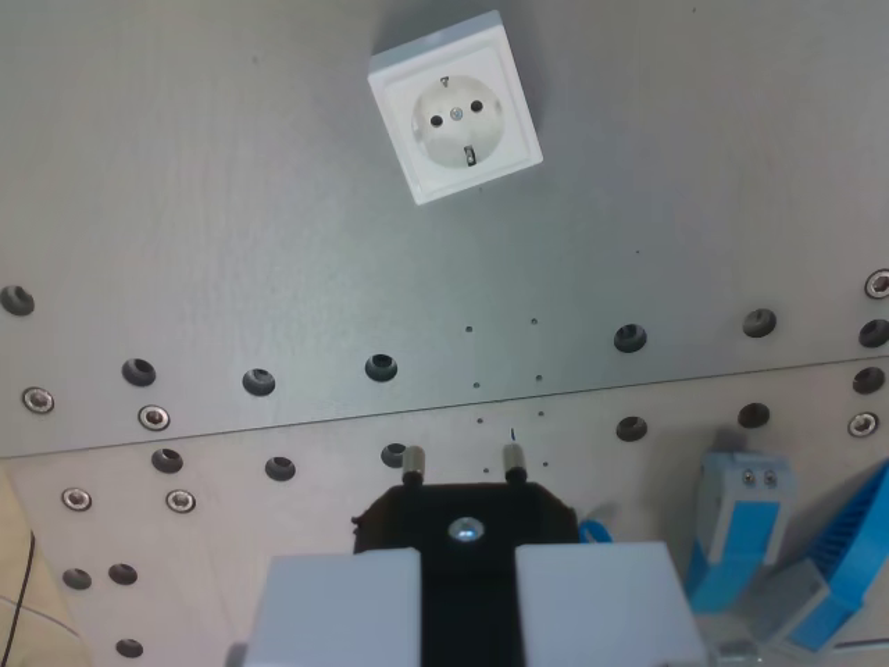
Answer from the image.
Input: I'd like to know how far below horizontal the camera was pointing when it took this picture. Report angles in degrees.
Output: 63 deg
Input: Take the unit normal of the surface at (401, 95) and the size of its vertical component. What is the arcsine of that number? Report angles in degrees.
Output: 88 deg
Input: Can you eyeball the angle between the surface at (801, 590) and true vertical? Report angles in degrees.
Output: 4 deg
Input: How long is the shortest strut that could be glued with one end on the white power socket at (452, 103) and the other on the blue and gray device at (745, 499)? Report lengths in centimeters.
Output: 22 cm
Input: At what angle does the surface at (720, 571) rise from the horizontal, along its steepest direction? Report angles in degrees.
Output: 18 deg
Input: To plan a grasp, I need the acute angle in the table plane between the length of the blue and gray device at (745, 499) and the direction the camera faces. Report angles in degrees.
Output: 7 deg
